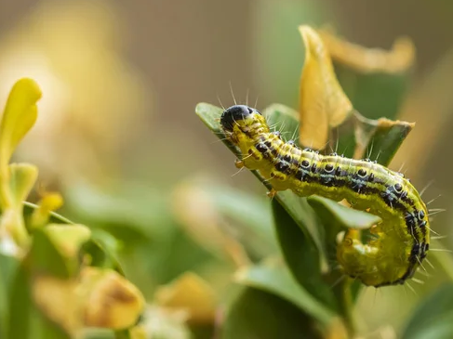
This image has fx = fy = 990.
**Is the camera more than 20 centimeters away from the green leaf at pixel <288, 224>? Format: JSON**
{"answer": false}

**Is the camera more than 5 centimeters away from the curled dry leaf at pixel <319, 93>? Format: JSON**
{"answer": true}

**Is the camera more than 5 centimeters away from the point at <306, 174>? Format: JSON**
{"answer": true}

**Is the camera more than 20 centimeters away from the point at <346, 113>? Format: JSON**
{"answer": false}

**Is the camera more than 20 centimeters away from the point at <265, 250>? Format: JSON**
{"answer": false}

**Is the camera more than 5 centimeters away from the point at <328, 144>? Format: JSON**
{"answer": true}

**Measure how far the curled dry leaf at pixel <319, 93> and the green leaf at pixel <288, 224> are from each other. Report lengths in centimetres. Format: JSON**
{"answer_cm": 1.3}

